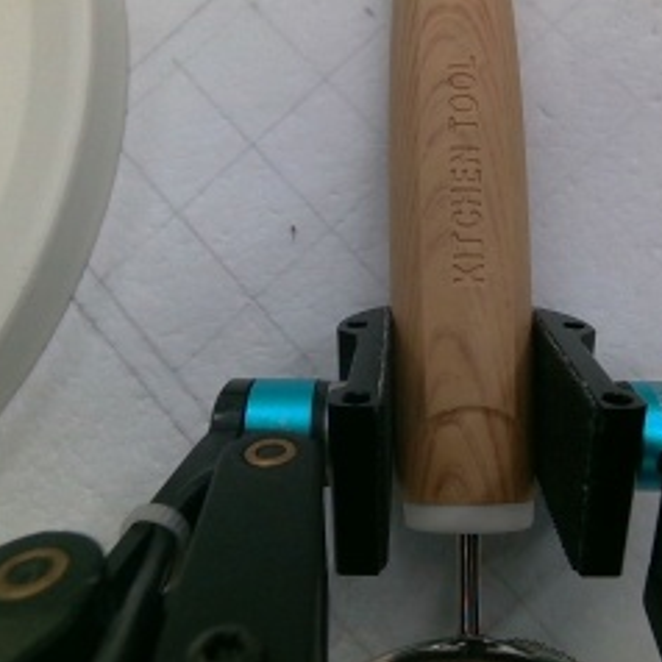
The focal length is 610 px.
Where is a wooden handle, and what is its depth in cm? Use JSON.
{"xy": [457, 151], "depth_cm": 8.6}
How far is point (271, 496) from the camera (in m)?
0.061
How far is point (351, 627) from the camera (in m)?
0.105
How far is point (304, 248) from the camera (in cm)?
11.6
